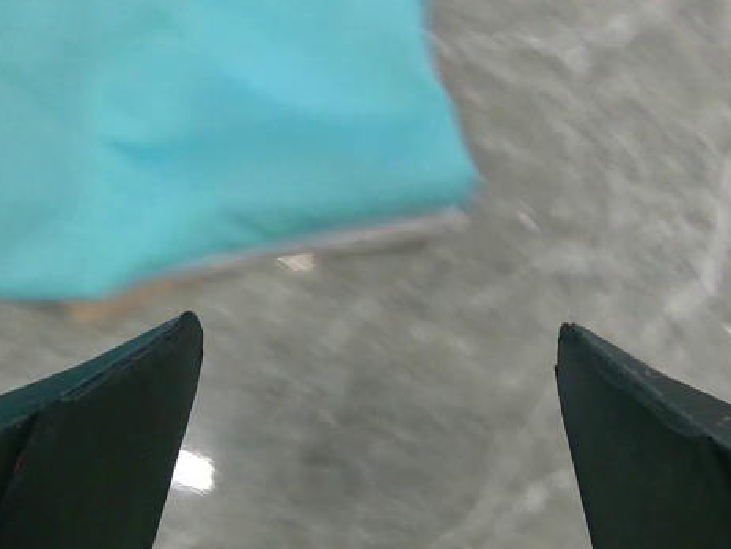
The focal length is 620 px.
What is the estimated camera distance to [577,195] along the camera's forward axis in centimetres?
40.9

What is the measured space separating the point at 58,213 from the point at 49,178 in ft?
0.056

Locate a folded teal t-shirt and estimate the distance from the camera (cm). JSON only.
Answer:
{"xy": [186, 85], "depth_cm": 29.8}

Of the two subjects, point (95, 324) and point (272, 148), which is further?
point (95, 324)

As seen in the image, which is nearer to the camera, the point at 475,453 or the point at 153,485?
the point at 153,485

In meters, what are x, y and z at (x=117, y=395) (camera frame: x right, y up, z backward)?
(-0.043, -0.021, -0.109)

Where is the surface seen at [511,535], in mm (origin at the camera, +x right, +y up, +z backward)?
(95, -169, -395)

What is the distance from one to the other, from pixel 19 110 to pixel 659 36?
15.91 inches

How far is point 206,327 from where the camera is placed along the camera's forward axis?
14.44 inches

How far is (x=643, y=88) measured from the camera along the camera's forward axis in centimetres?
41.9

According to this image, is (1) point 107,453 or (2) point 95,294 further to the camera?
(2) point 95,294

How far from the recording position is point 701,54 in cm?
42.8

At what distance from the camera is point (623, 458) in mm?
103

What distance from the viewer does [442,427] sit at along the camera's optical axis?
0.389 metres

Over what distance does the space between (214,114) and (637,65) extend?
0.300 meters

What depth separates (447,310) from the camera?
0.392m

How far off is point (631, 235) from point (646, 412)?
0.356m

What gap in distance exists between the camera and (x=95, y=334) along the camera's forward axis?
1.171ft
